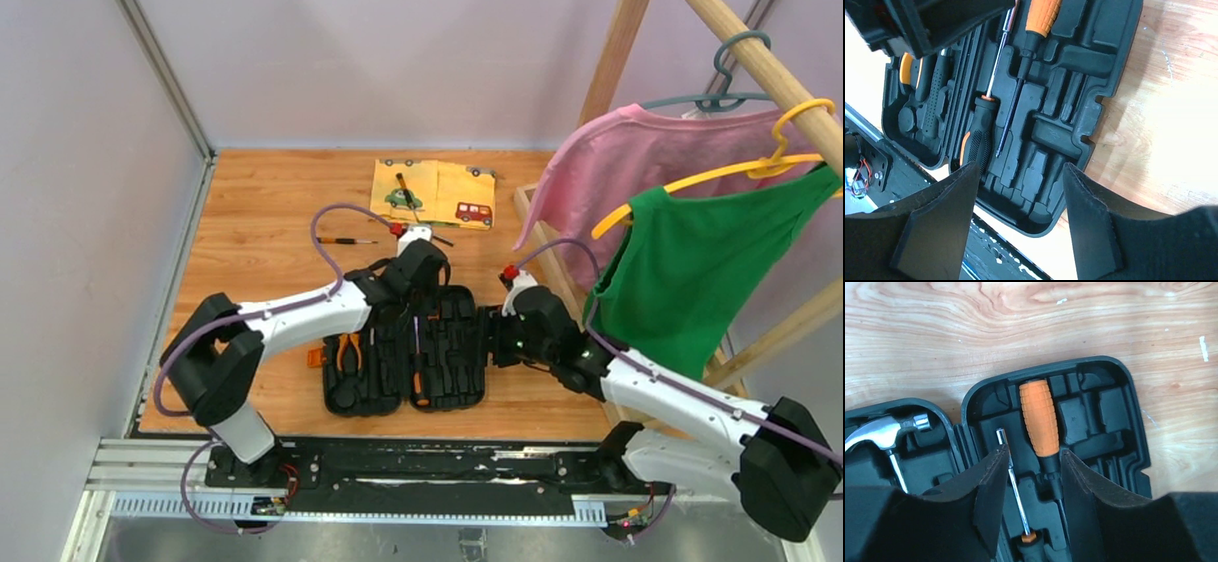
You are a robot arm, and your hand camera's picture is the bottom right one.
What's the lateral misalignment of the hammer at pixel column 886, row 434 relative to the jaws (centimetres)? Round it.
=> Left 11 cm
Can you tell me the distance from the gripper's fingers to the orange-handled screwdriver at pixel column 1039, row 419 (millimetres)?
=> 41 mm
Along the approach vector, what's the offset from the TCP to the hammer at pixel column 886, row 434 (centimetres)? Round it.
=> 2 cm
